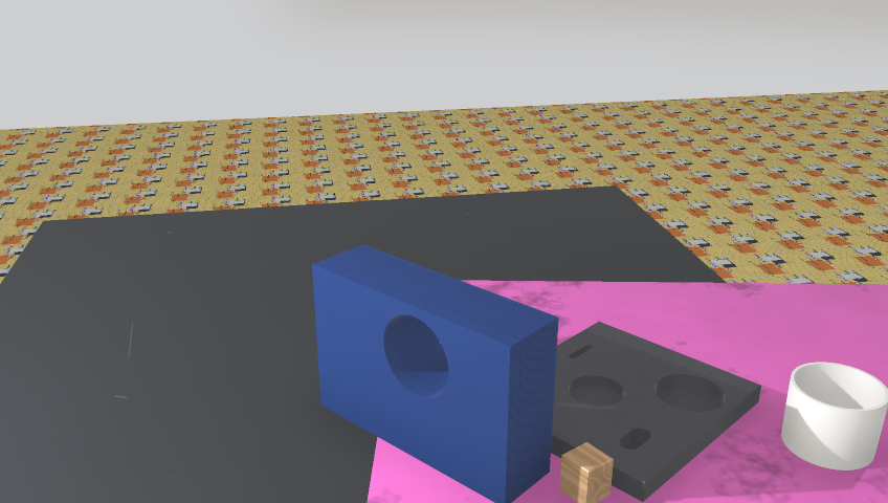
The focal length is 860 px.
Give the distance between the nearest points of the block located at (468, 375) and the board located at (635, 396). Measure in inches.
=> 0.5 inches
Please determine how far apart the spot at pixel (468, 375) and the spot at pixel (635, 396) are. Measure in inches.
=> 5.4 inches
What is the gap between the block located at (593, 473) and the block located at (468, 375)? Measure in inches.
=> 0.5 inches
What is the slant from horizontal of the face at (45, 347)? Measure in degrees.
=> 0 deg
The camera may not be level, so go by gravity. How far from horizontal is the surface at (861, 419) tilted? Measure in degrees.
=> 90 deg
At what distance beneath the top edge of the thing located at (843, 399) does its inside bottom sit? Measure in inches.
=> 1.4 inches
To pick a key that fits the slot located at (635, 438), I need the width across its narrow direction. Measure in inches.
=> 0.5 inches
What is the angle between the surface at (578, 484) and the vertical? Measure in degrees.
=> 0 deg
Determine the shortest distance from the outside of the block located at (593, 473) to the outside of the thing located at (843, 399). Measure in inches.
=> 4.6 inches
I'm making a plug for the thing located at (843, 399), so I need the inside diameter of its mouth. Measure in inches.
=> 1.9 inches
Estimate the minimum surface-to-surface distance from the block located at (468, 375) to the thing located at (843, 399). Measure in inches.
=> 5.6 inches
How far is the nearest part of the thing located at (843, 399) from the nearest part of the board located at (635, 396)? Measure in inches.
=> 0.9 inches
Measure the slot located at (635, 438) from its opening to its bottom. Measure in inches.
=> 0.4 inches
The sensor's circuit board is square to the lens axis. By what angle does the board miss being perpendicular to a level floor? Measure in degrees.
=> 23 deg
